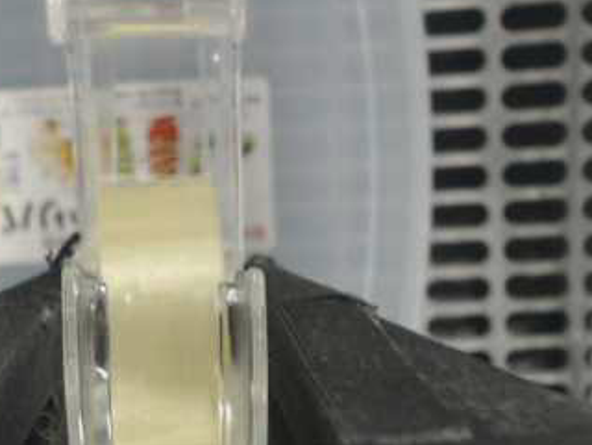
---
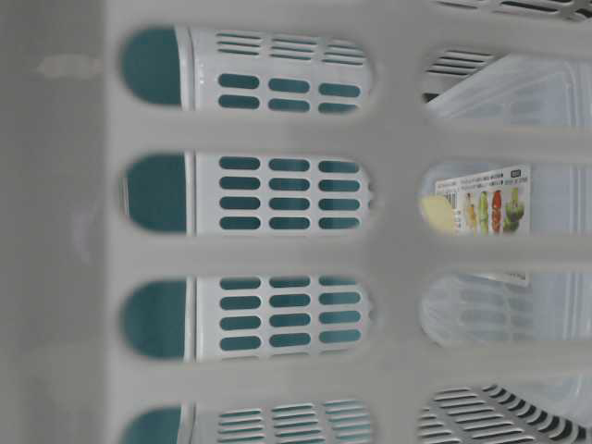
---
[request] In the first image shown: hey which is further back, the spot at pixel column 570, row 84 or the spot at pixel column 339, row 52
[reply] spot at pixel column 570, row 84
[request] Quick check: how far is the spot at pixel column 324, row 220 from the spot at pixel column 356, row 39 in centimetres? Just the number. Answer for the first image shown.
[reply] 5.5
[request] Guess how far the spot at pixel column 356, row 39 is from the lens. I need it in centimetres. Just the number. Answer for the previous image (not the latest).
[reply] 35.7
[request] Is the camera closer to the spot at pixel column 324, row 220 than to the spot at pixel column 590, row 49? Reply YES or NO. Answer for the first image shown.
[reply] YES.
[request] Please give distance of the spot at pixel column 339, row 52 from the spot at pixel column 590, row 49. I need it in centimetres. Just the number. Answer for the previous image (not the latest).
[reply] 13.4
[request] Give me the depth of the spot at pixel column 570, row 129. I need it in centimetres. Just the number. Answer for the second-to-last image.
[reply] 44.9
